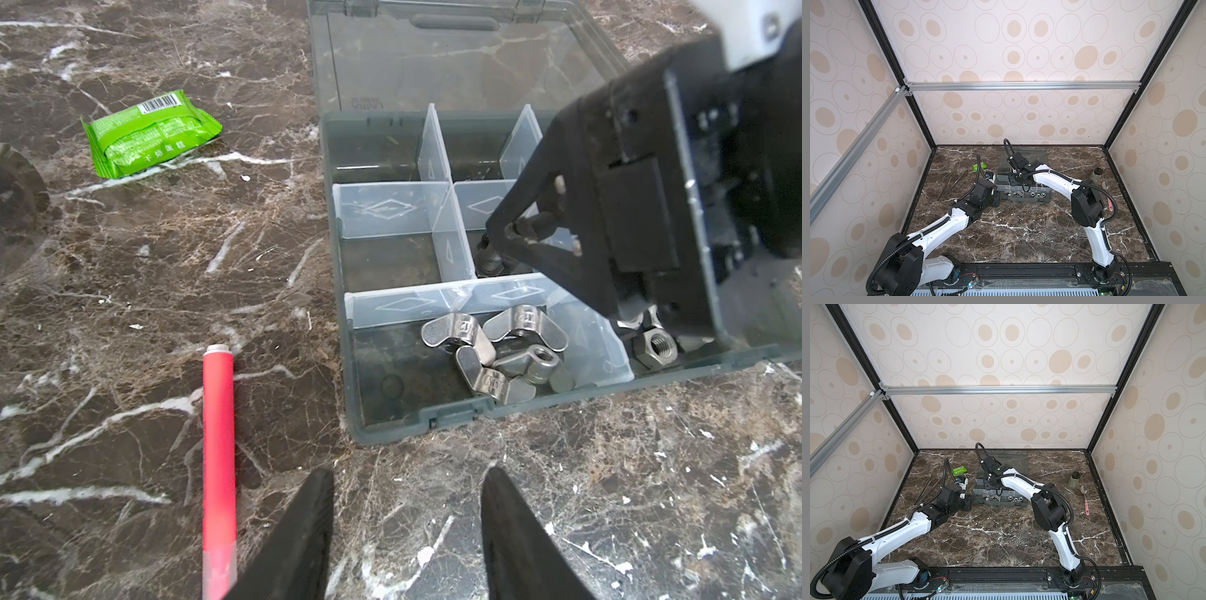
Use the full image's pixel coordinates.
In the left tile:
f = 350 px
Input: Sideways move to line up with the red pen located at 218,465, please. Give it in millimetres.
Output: Looks like 98 mm to the left.
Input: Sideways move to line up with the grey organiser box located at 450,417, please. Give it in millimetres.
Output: Looks like 23 mm to the right.
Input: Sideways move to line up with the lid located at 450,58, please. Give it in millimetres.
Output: Looks like 48 mm to the right.
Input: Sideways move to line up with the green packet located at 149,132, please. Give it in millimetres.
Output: Looks like 179 mm to the left.
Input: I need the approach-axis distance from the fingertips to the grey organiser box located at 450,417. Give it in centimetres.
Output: 6.6 cm or so.
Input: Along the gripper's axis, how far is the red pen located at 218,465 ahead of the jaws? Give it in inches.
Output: It's 2.5 in.
